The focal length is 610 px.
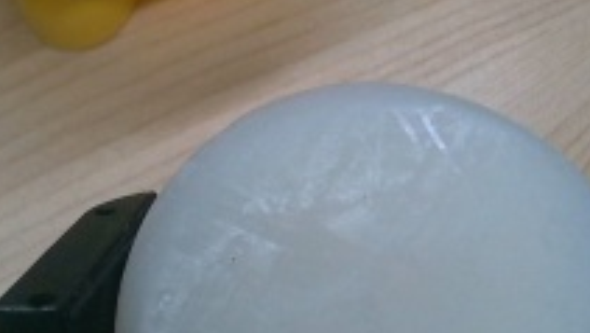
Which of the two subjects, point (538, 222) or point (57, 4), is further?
point (57, 4)

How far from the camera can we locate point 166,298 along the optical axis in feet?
0.23

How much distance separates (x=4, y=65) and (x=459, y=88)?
117mm

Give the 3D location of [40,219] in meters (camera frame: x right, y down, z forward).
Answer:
(-0.057, 0.012, 0.137)

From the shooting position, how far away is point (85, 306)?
6.9 centimetres

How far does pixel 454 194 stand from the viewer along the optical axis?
0.07 m

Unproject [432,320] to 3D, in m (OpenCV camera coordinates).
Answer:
(0.015, 0.017, 0.065)

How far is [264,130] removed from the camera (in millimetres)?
78

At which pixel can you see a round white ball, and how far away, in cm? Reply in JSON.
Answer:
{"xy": [384, 326], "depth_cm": 6.5}

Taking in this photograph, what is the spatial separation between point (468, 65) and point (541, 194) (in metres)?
0.09

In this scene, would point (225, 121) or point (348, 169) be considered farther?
point (225, 121)

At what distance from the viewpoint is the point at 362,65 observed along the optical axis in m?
0.16

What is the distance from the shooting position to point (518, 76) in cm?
15.6

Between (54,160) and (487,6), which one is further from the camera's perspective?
(487,6)

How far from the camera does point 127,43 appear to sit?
0.532 ft

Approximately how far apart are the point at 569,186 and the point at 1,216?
4.66 inches

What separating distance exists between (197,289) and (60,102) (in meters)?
0.10

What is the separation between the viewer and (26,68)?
0.519 feet
